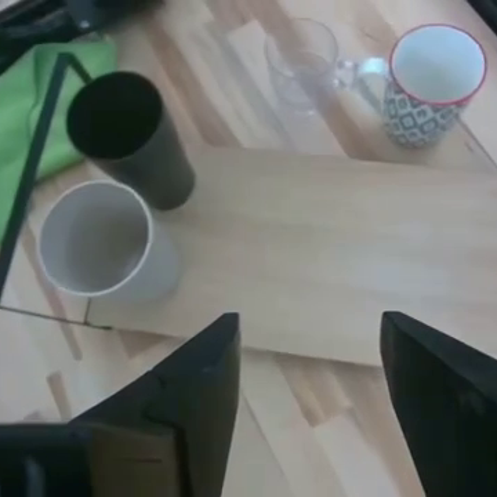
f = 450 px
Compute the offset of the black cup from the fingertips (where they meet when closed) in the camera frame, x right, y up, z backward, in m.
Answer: [-0.137, 0.126, -0.274]
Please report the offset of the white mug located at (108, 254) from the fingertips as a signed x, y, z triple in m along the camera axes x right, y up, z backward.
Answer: [-0.150, 0.016, -0.282]
